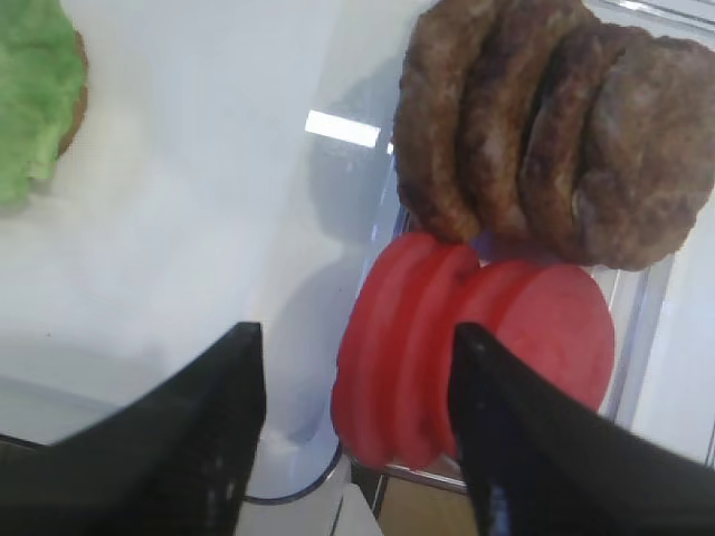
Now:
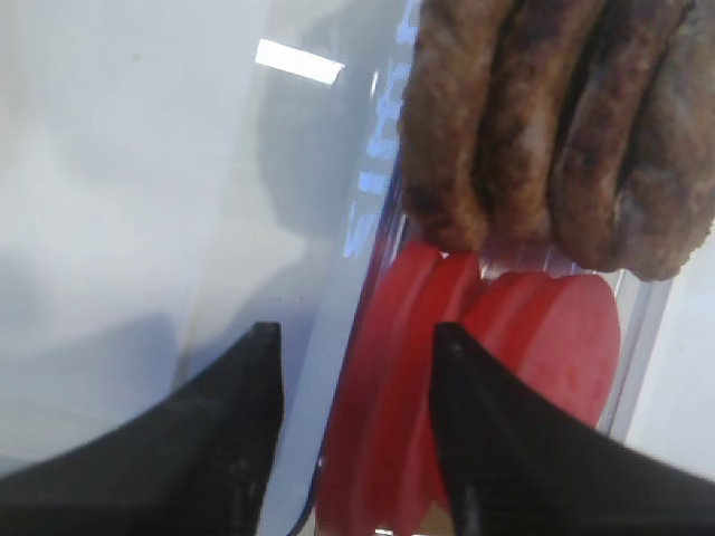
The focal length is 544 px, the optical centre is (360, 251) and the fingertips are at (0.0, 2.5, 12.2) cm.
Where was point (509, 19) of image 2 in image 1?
[472, 67]
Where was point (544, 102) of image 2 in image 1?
[500, 122]
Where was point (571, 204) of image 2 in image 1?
[535, 201]
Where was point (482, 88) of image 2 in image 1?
[449, 113]
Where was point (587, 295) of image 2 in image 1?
[568, 281]
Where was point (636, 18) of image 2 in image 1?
[569, 61]
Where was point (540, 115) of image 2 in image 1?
[497, 131]
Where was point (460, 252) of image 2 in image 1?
[453, 242]
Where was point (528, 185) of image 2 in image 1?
[495, 184]
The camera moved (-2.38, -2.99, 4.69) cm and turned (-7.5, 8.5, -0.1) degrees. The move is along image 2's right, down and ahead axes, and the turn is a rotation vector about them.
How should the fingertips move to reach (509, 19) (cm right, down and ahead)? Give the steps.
Same point in image 1: (472, 67)
Lens distortion: small
With the camera's turn undone = (472, 67) rotated by (7.5, -8.5, 0.1) degrees = (394, -12)
Shift in x = 394 - 509 = -115 px
Pixels from centre = 394 - 360 = 34 px
Depth = (focal length × move right - pixels from centre × move ahead) / shift = (544 × (-2.38) - 34 × 4.69) / (-115) = (-1294.72 - 159.46) / (-115) = -1454.18 / (-115) = 12.6 cm
Right of the camera = (x - centre x) × depth / focal length = (509 - 360) × 12.6 / 544 = 3.5 cm
Down from the camera = (y - centre y) × depth / focal length = (19 - 251) × 12.6 / 544 = -5.4 cm
From the fingertips = (right, down, depth) - fingertips = (3.5, -5.4, 12.6) - (0.0, 2.5, 12.2) = (3.5, -7.9, 0.4) cm
Between the fingers? no
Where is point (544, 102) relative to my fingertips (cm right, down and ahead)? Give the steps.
Same point in image 1: (500, 122)
Lens distortion: small
With the camera's turn undone = (500, 122) rotated by (7.5, -8.5, 0.1) degrees = (421, 49)
Shift in x = 421 - 544 = -123 px
Pixels from centre = 421 - 360 = 61 px
Depth = (focal length × move right - pixels from centre × move ahead) / shift = (544 × (-2.38) - 61 × 4.69) / (-123) = (-1294.72 - 286.09) / (-123) = -1580.81 / (-123) = 12.9 cm
Right of the camera = (x - centre x) × depth / focal length = (544 - 360) × 12.9 / 544 = 4.4 cm
Down from the camera = (y - centre y) × depth / focal length = (102 - 251) × 12.9 / 544 = -3.5 cm
From the fingertips = (right, down, depth) - fingertips = (4.4, -3.5, 12.9) - (0.0, 2.5, 12.2) = (4.4, -6.0, 0.7) cm
Between the fingers? no
